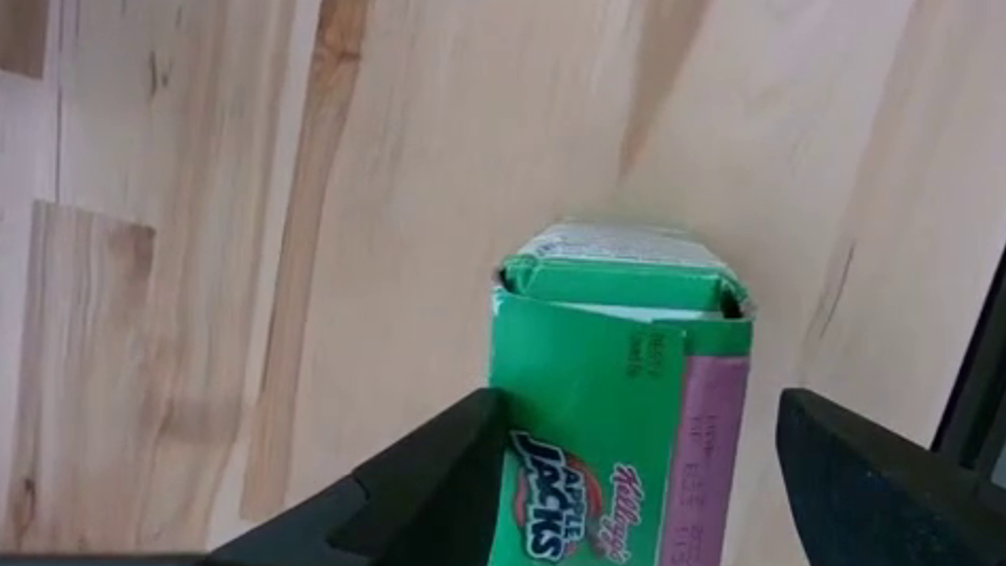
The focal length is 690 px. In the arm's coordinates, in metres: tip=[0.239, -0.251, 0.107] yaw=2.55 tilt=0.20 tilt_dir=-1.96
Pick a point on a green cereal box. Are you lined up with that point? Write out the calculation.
Green cereal box: at (623, 310)
Where the gripper would land: (652, 422)
Gap right in the image ≈ -0.005 m
Gap up in the image ≈ 0.018 m
Image right, in the arm's axes = (cos(yaw), sin(yaw)) = (cos(2.55), sin(2.55)) = (-0.830, 0.558)
Image up, in the arm's axes = (-sin(yaw), cos(yaw)) = (-0.558, -0.830)
Move = gap right · image right + gap up · image up = -0.005 · (-0.830, 0.558) + 0.018 · (-0.558, -0.830) = (-0.006, -0.018) m
Goal = tip + move = (0.239, -0.251) + (-0.006, -0.018) = (0.233, -0.269) m
Distance to move = √((-0.006)² + (-0.018)²) = 0.019 m
Lined up (within 0.02 m)? 0.019 < 0.02, so yes
